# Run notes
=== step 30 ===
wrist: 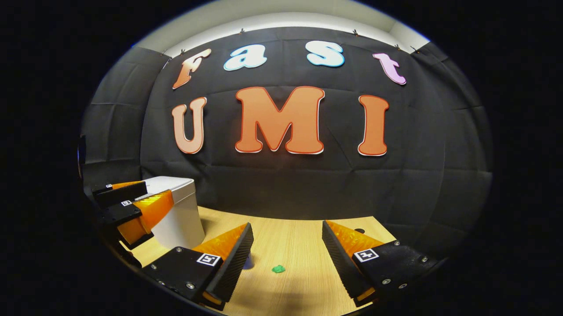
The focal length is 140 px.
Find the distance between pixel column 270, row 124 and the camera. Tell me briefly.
Roughly 56.1 centimeters.
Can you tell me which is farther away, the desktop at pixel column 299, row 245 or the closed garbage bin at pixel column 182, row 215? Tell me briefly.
It's the desktop.
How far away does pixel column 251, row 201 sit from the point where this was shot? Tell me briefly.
Roughly 65.5 centimeters from the viewpoint.
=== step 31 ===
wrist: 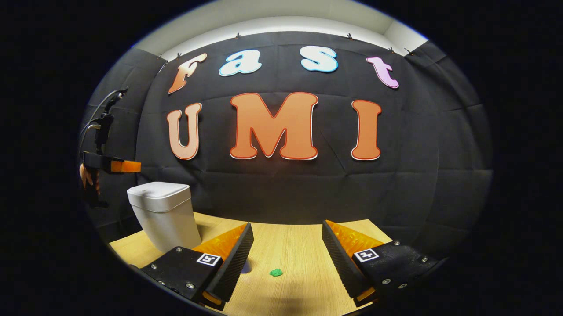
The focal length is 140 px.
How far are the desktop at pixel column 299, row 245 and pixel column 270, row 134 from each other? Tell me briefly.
Around 54.8 centimeters.
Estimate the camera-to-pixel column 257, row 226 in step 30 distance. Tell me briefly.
I'd estimate 60.1 centimeters.
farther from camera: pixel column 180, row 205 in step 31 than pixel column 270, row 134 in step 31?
no
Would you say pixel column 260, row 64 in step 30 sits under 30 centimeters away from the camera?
no
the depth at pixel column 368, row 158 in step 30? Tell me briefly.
I'd estimate 55.6 centimeters.
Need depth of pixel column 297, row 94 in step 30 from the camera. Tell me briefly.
52.3 centimeters.
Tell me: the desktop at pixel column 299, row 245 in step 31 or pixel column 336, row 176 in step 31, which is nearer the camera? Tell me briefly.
The desktop at pixel column 299, row 245 in step 31 is the nearer one.
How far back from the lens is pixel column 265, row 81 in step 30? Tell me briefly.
About 52.6 centimeters.
